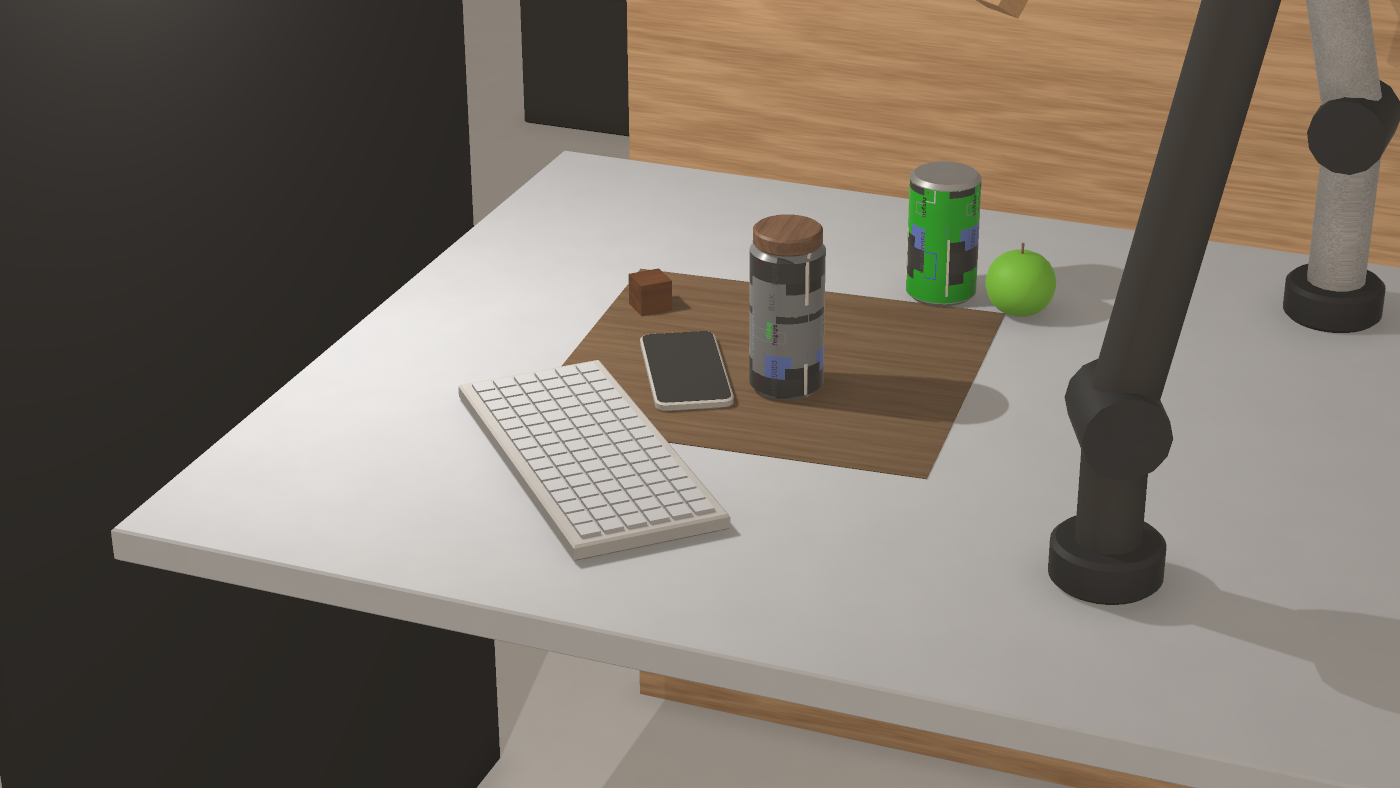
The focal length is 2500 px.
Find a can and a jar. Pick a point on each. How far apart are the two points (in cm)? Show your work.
Can: pixel (943, 233), depth ≈ 230.0 cm
Jar: pixel (787, 307), depth ≈ 212.1 cm
Gap in the image plane ≈ 16.7 cm
Depth gap = 230.0 - 212.1 = 17.9 cm
Straight-line distance = sqrt(gap in the image plane^2 + depth gap^2) = sqrt(16.7^2 + 17.9^2) = 24.5 cm
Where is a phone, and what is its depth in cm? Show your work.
Location: (686, 371)
Edges: (647, 373), (724, 368)
Size in the image = sqrt((724 - 647)^2 + (373 - 368)^2) = 77 px
True size ≈ 6.8 cm
Depth = focal length * true size / size in the image = 2500 * 6.8 / 77 = 220.8 cm
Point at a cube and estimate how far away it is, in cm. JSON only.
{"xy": [650, 292], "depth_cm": 231.5}
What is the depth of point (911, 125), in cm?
276.6
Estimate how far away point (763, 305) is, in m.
2.129
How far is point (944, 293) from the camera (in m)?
2.328
